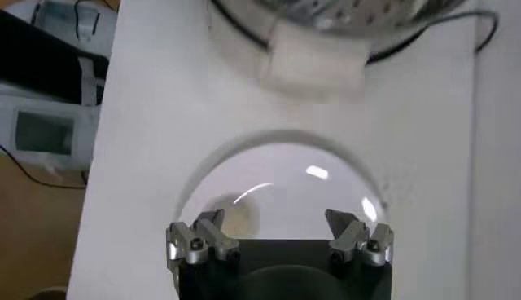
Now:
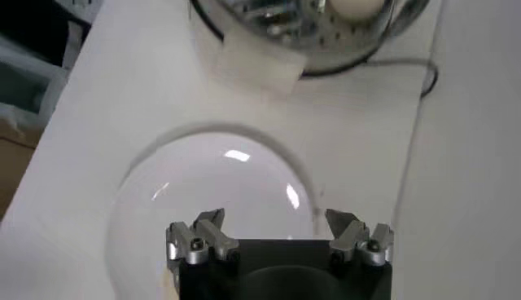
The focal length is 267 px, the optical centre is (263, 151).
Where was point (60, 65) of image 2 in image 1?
[80, 104]
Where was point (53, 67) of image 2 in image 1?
[74, 106]
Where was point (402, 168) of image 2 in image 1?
[470, 139]
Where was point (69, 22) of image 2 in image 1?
[79, 58]
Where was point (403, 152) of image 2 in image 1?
[467, 121]
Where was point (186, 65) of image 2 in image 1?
[212, 78]
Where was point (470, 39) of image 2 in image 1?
out of view
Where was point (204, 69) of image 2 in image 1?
[233, 78]
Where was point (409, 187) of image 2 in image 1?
[482, 158]
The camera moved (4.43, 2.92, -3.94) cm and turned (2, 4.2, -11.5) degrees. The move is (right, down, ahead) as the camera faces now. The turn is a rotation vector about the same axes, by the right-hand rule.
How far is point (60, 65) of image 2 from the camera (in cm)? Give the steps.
In image 1: (80, 104)
Lens distortion: small
With the camera's turn undone = (80, 104) rotated by (-2, -4.2, 11.5) degrees = (65, 72)
Parallax in y = 72 - 65 = 7 px, too small to triangulate
Depth by eye ≈ 84.9 cm
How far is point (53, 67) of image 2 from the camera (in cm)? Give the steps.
In image 1: (74, 106)
Lens distortion: small
With the camera's turn undone = (74, 106) rotated by (-2, -4.2, 11.5) degrees = (58, 73)
Parallax in y = 73 - 67 = 6 px, too small to triangulate
Depth by eye ≈ 84.3 cm
